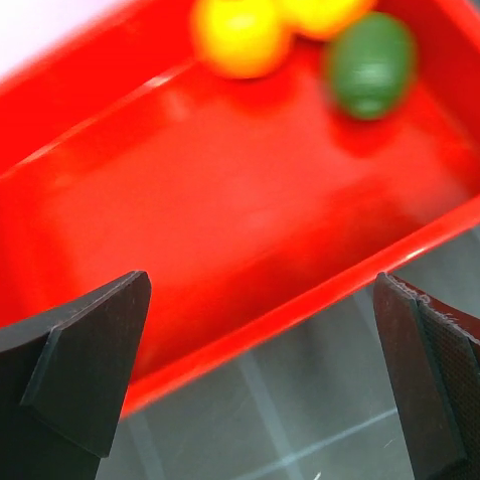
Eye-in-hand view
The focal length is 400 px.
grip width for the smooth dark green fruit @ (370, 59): 7.7 cm
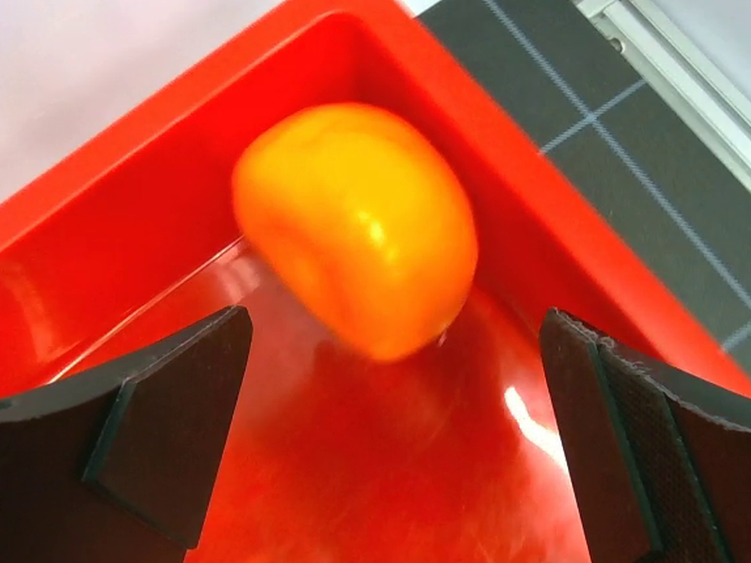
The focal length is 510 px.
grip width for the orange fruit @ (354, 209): 8.2 cm
